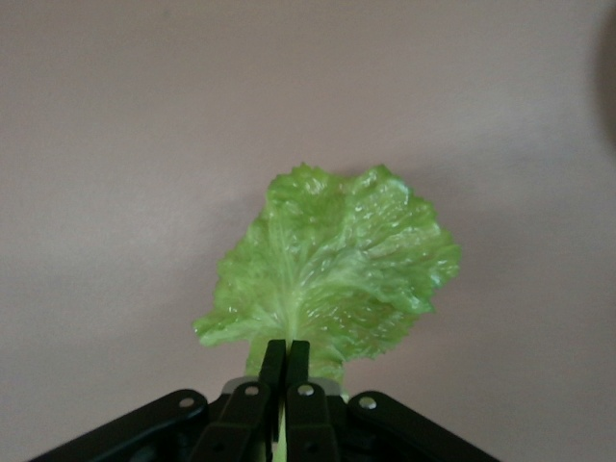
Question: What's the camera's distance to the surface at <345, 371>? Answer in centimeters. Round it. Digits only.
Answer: 31

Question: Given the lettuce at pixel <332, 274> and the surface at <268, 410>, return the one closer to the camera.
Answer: surface at <268, 410>

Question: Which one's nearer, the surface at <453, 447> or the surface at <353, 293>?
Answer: surface at <453, 447>

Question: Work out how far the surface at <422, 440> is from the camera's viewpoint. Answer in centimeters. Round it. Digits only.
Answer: 9

